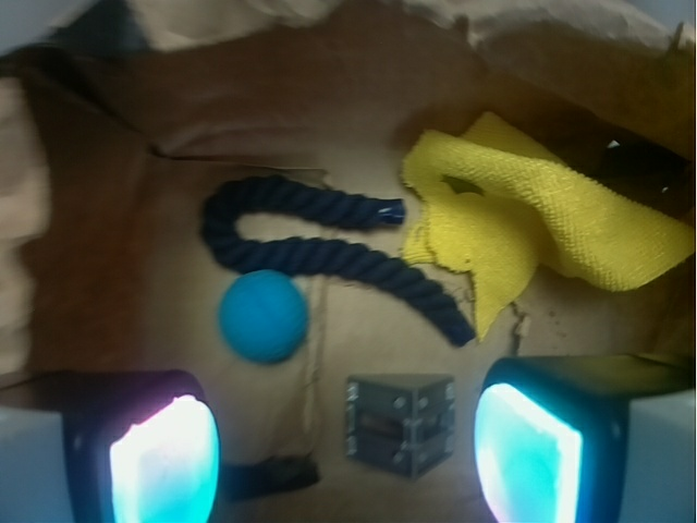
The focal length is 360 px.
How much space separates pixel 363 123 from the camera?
0.221 m

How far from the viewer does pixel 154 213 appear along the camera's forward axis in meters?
0.222

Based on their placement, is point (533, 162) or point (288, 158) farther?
point (288, 158)

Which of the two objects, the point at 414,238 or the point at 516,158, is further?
the point at 414,238

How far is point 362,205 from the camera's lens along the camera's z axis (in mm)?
218

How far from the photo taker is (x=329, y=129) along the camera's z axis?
0.733ft

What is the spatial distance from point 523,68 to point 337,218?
12.3 centimetres

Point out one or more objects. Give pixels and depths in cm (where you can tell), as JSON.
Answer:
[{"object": "grey metal plate", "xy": [398, 423], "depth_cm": 19.5}, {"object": "yellow cloth", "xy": [523, 223], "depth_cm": 20.4}, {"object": "dark navy rope", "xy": [316, 253]}, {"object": "blue ball", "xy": [263, 316], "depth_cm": 19.0}]

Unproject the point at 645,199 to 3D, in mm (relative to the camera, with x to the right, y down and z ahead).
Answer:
(199, -42, 211)

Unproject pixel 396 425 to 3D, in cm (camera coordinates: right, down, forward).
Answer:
(3.6, 8.8, 19.6)

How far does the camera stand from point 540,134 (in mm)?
215

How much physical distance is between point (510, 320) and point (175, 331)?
212mm

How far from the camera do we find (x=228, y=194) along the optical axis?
0.217 metres

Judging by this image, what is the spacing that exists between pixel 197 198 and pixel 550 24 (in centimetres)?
20.1

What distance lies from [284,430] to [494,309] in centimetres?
15.1

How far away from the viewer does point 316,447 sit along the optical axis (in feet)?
0.709

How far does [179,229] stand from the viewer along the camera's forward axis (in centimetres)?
22.6
